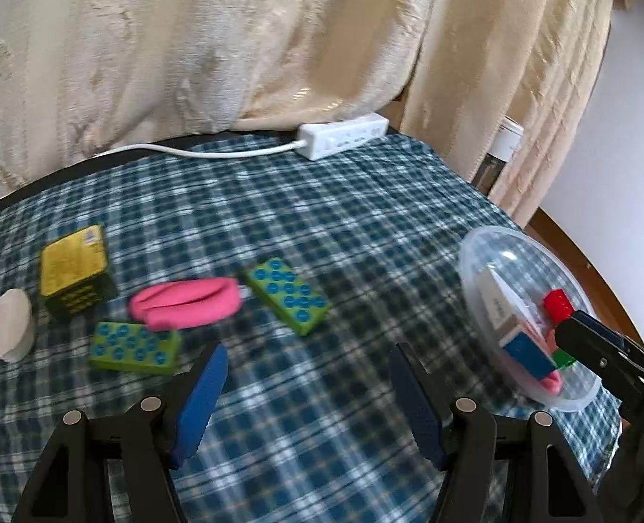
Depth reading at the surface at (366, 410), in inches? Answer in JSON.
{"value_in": 6.8}
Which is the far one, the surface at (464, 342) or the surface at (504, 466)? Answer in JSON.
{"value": "surface at (464, 342)"}
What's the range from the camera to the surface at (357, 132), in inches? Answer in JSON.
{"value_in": 16.2}
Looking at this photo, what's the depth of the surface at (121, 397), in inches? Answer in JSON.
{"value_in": 5.5}
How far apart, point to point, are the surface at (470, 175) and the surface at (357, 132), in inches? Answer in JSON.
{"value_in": 12.9}
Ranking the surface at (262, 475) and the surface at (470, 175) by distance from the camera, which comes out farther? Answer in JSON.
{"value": "surface at (470, 175)"}
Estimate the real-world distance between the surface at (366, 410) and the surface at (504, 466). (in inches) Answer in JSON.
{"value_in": 5.1}
